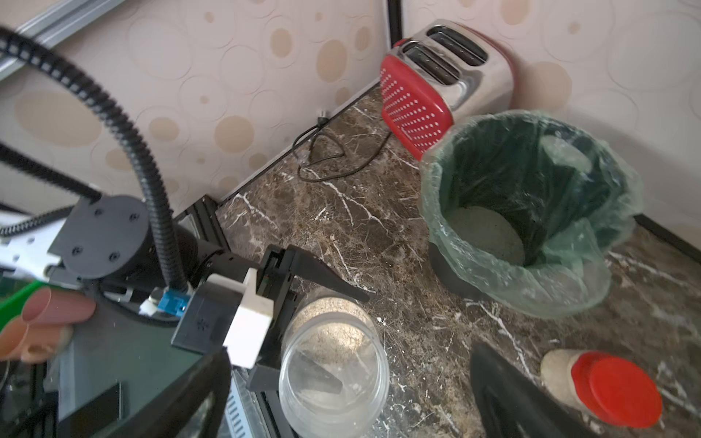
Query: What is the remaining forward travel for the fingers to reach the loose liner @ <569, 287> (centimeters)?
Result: 11.3 cm
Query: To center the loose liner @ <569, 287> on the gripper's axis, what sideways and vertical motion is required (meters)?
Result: 0.201 m to the right; 0.066 m down
